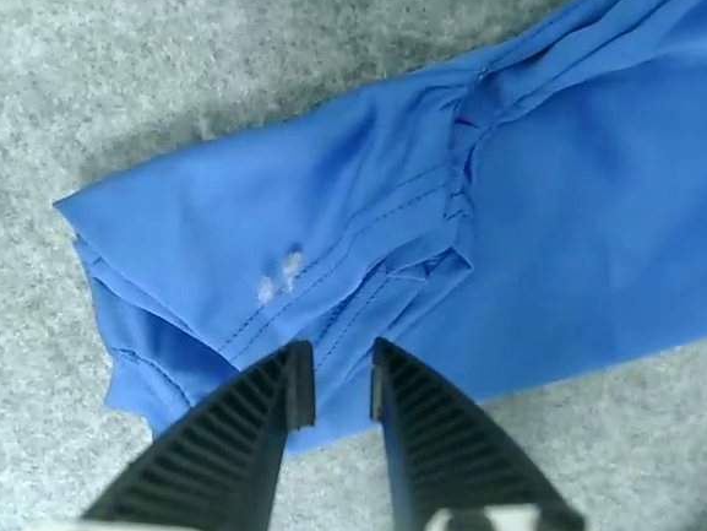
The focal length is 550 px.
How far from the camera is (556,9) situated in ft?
0.58

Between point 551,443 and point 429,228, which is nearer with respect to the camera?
point 429,228

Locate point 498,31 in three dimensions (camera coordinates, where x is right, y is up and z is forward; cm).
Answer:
(4.6, 7.5, 17.9)

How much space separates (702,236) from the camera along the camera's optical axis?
20.5cm

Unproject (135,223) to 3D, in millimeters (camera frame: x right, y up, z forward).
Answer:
(-69, 13, 174)

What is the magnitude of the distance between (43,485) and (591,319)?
0.804 ft

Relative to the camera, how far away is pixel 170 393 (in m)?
0.20

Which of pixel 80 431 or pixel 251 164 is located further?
pixel 80 431

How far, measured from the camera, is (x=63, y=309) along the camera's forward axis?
0.21 meters

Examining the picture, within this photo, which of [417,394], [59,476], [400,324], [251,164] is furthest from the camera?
[59,476]

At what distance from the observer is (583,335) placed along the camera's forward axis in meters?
0.22

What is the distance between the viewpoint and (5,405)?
22.9cm

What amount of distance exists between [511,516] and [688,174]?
166 millimetres

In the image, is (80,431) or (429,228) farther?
(80,431)

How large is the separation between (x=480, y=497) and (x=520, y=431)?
0.561ft

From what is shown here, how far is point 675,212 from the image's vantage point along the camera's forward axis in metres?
0.20

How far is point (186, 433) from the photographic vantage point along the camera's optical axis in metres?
0.10

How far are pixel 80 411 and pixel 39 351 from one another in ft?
0.10

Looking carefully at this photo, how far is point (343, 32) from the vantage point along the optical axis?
0.584ft

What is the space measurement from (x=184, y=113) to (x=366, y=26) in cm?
6.7

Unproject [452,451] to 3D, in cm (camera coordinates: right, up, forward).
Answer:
(1.7, -3.2, 9.4)

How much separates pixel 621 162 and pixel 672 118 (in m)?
0.02

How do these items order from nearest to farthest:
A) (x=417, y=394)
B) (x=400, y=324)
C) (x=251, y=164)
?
1. (x=417, y=394)
2. (x=251, y=164)
3. (x=400, y=324)
